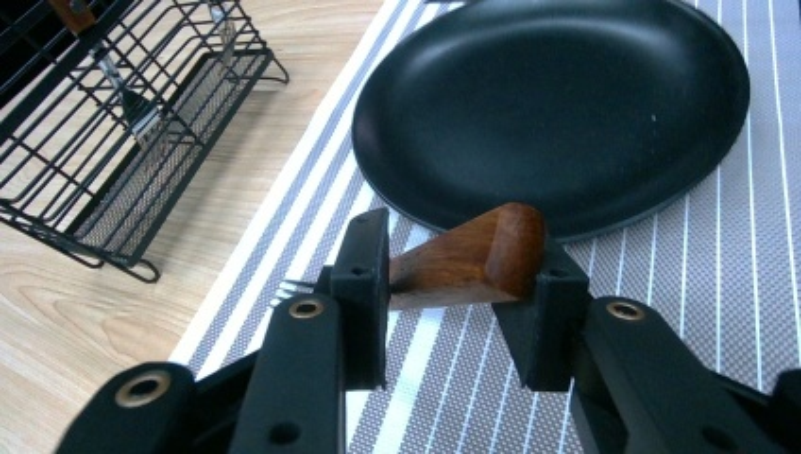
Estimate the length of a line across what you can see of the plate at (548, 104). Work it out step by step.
Actual span ≈ 20.5 cm
Edge pixels: (354, 120), (745, 120)
Span in pixels = 745 - 354 = 391 px
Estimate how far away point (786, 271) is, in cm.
17.3
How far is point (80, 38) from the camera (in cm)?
21.1
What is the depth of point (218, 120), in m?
0.321
